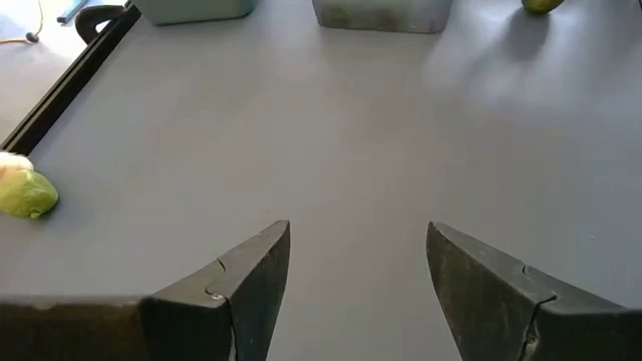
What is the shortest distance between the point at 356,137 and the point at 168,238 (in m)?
0.213

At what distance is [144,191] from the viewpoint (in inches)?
13.54

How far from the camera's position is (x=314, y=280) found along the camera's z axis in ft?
0.897

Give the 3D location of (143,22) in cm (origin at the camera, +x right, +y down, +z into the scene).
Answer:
(-29.1, -26.1, 52.1)

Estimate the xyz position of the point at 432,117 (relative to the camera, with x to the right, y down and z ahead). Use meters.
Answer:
(0.116, -0.070, 0.346)

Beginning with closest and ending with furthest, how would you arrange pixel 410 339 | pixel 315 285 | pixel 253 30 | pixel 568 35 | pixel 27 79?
pixel 410 339, pixel 315 285, pixel 568 35, pixel 253 30, pixel 27 79

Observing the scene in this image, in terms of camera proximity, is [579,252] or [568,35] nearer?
[579,252]

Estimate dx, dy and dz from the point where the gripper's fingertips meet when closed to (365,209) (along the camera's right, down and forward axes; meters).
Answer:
(0.028, 0.004, 0.192)

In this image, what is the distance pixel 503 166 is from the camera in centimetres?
30.6

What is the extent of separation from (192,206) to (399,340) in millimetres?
228

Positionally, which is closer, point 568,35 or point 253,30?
point 568,35

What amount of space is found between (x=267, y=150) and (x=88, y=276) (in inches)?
8.13

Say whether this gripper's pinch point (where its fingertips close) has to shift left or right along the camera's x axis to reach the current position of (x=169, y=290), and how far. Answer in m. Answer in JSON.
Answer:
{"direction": "left", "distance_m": 0.041}

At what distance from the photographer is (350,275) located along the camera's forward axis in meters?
0.272

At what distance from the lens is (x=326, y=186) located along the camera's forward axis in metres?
0.319

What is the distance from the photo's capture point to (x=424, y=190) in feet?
0.995

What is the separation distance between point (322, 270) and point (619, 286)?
227mm

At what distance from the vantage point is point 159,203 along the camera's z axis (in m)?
0.334

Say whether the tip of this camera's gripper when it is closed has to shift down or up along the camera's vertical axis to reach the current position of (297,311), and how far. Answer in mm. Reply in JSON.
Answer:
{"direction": "down", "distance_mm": 84}

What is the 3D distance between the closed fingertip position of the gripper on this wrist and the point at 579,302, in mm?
62

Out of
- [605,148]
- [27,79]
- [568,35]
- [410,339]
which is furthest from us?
[27,79]

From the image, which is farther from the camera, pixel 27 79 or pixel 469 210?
pixel 27 79

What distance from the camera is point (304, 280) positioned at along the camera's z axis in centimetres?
27.4

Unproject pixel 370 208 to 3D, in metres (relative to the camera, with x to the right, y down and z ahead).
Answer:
(0.043, 0.022, 0.301)

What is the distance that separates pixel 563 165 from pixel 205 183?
0.349 meters

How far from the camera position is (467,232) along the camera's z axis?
27.8 cm

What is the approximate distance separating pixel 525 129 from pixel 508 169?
5.4 cm
